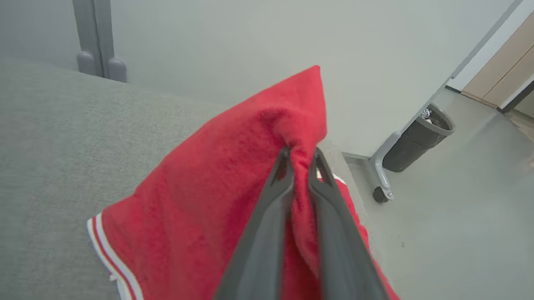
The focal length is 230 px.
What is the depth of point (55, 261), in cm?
16.1
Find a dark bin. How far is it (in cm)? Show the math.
Pixel: (423, 135)
Endpoints: (389, 170), (445, 114)
Span in pixels = √((445 - 389)² + (170 - 114)²) = 79 px
Real span ≈ 36.0 cm
Distance from the camera = focal length × real span / span in pixels = 230 × 36.0 / 79 = 104.8 cm
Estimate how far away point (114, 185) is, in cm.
21.8
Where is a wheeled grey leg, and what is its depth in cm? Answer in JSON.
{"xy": [376, 160], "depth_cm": 97.4}
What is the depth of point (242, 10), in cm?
53.4
